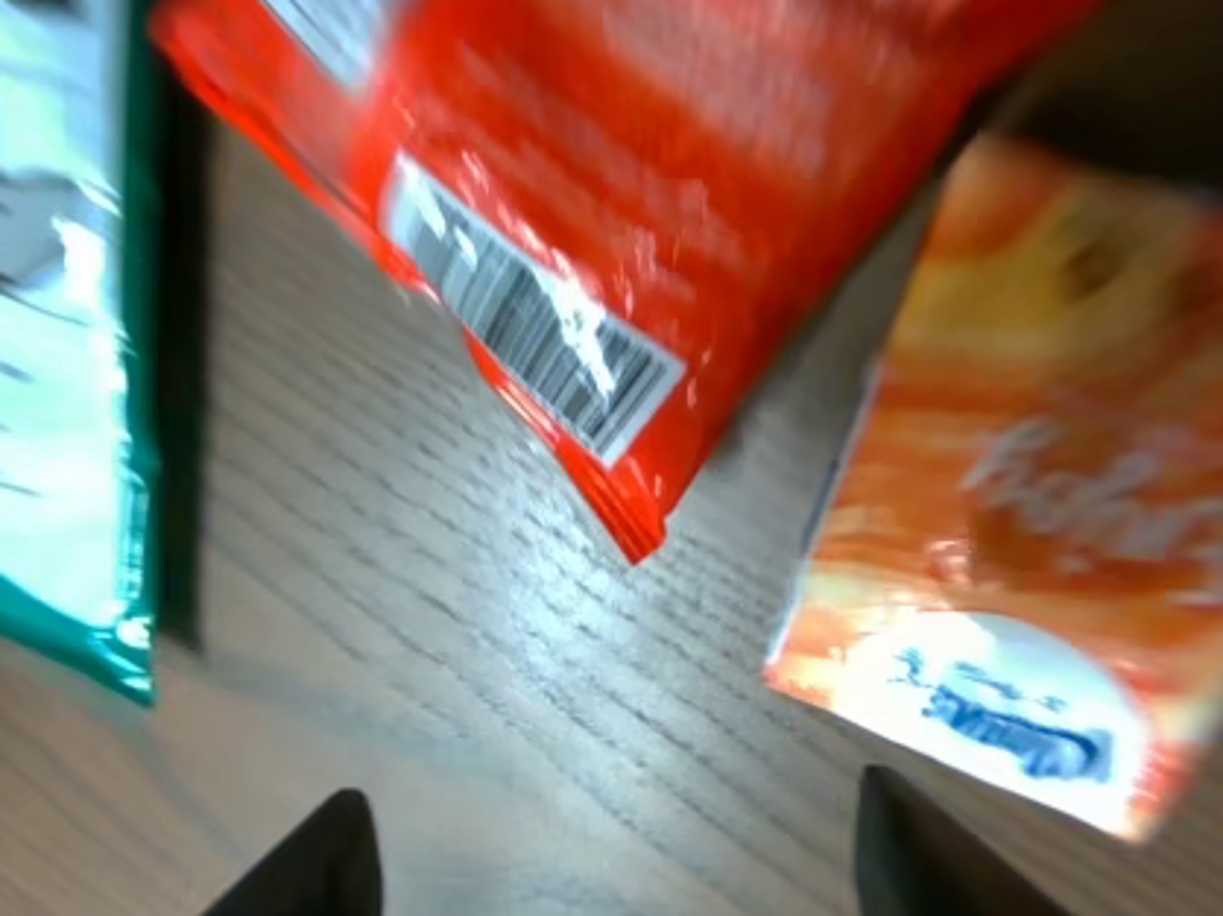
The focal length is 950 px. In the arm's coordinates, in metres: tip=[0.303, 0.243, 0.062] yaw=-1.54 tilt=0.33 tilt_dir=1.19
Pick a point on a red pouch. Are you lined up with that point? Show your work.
Red pouch: pixel (618, 165)
Where the gripper would land: (724, 604)
Offset right in the picture: about -0.010 m
Offset up in the picture: about 0.067 m
Picture right, in the arm's axes = (cos(yaw), sin(yaw)) = (cos(-1.54), sin(-1.54)) = (0.031, -1.000)
Picture up, in the arm's axes = (-sin(yaw), cos(yaw)) = (1.000, 0.031)
Move = offset right * picture right + offset up * picture up = -0.010 * (0.031, -1.000) + 0.067 * (1.000, 0.031) = (0.067, 0.012) m
New position = tip + move = (0.303, 0.243) + (0.067, 0.012) = (0.370, 0.255) m
Length of the move = sqrt(0.067^2 + 0.012^2) = 0.068 m
Lined up (within 0.02 m)? 0.068 >= 0.02, so no
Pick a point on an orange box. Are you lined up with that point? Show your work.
Orange box: pixel (1165, 373)
Where the gripper would land: (724, 604)
Offset right in the picture: about 0.053 m
Offset up in the picture: about 0.045 m
Picture right, in the arm's axes = (cos(yaw), sin(yaw)) = (cos(-1.54), sin(-1.54)) = (0.031, -1.000)
Picture up, in the arm's axes = (-sin(yaw), cos(yaw)) = (1.000, 0.031)
Move = offset right * picture right + offset up * picture up = 0.053 * (0.031, -1.000) + 0.045 * (1.000, 0.031) = (0.047, -0.052) m
New position = tip + move = (0.303, 0.243) + (0.047, -0.052) = (0.350, 0.191) m
Length of the move = sqrt(0.047^2 + (-0.052)^2) = 0.070 m
Lined up (within 0.02 m)? 0.070 >= 0.02, so no
